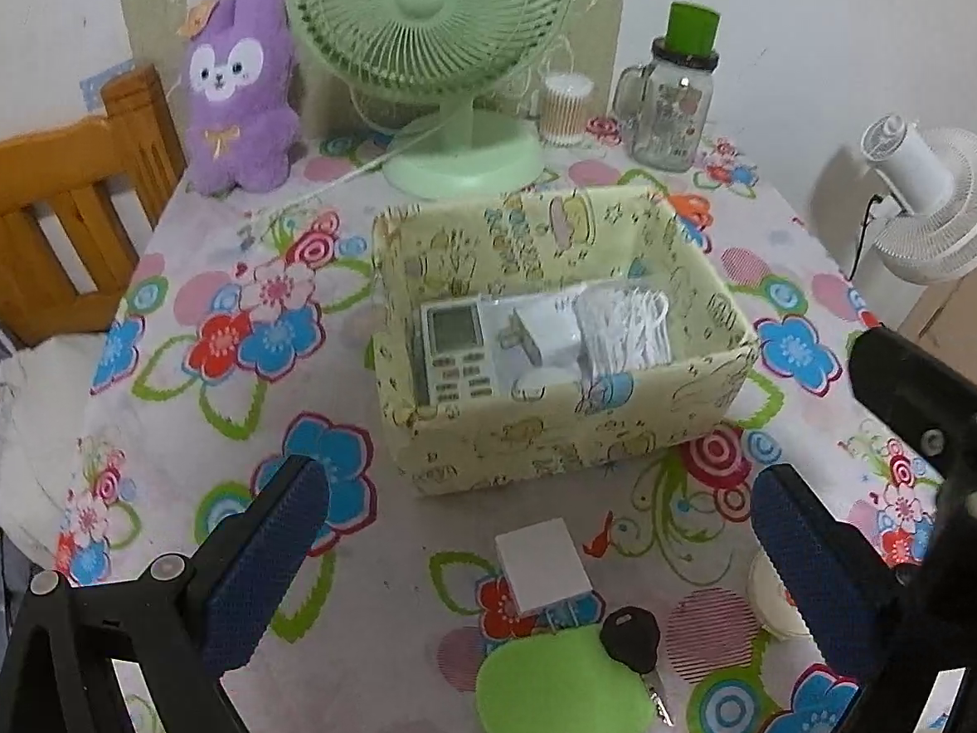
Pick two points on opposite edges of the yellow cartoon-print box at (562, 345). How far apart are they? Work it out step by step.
Physical span ≈ 17.6 cm
Edges: (542, 194), (578, 466)
Span in the image = √((578 − 542)² + (466 − 194)²) = 274 px
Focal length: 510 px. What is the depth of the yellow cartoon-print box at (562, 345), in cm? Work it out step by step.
Depth = focal length × physical span / span in the image = 510 × 17.6 / 274 = 32.8 cm
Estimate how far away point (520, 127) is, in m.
0.551
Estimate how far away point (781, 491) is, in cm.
9.5
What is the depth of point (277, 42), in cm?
41.4
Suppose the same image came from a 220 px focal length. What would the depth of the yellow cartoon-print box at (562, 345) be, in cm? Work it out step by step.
Depth = focal length × physical span / span in the image = 220 × 17.6 / 274 = 14.1 cm
